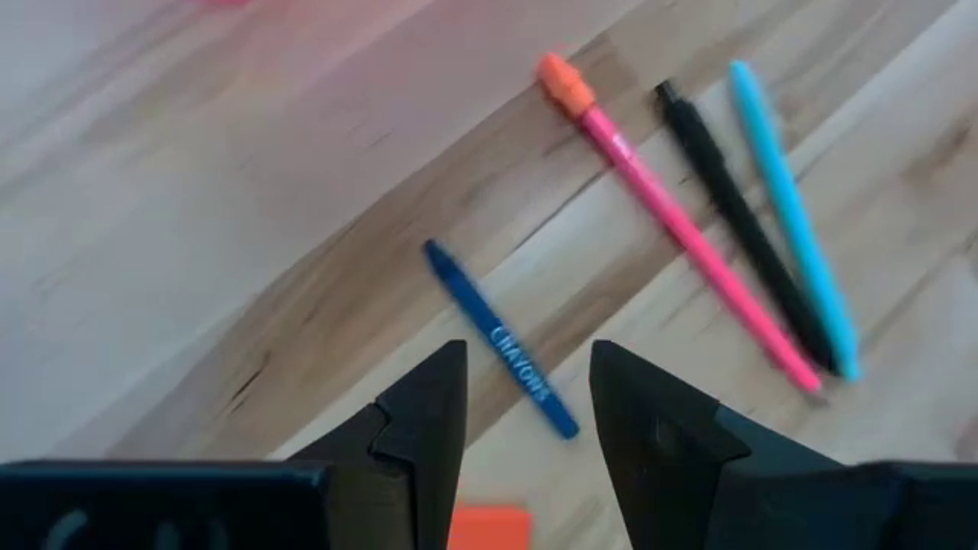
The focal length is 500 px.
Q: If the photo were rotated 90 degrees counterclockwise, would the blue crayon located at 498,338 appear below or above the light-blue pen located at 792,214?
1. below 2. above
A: 1
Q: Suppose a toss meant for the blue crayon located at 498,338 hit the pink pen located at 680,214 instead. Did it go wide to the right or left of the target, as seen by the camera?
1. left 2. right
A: 2
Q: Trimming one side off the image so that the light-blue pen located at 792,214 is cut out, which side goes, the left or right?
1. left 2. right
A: 2
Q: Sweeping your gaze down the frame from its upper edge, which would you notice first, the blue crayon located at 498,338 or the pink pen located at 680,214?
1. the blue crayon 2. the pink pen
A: 2
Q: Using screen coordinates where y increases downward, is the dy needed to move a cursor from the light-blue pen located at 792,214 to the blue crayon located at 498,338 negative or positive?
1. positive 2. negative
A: 1
